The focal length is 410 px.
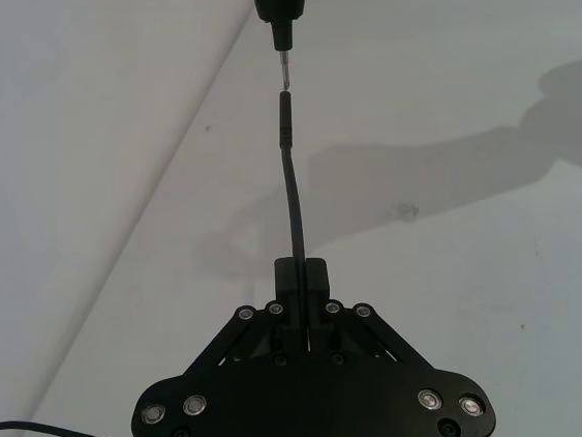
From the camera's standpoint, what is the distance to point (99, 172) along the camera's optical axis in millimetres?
465

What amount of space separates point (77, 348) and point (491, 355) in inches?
14.89

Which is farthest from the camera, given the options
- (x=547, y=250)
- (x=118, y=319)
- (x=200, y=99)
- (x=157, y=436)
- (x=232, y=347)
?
(x=200, y=99)

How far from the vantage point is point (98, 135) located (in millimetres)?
452

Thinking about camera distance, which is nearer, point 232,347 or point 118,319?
point 232,347

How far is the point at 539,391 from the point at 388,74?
1.284ft

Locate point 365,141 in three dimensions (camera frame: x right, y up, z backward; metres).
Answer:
(0.082, 0.085, -0.452)

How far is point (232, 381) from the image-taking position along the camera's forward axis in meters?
0.110

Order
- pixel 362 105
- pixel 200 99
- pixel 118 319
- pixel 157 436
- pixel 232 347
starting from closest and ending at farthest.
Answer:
pixel 157 436
pixel 232 347
pixel 118 319
pixel 362 105
pixel 200 99

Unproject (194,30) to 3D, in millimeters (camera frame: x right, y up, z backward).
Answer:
(-140, 273, -588)

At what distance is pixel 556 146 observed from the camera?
38.3cm

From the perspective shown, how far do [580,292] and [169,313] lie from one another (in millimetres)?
343

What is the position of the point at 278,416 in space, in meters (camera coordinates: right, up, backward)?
(-0.003, -0.049, -0.101)

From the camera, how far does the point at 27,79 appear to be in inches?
14.38

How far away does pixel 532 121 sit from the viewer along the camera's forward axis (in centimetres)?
40.9

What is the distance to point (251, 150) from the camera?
1.642 ft

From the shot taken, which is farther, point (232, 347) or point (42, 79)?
point (42, 79)

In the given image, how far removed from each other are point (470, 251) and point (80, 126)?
0.404 m

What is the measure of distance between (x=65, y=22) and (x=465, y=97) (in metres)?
0.425

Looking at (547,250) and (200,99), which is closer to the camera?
(547,250)

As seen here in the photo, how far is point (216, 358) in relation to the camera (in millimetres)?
132

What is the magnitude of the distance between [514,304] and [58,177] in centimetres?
43.6

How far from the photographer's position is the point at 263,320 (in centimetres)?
14.8
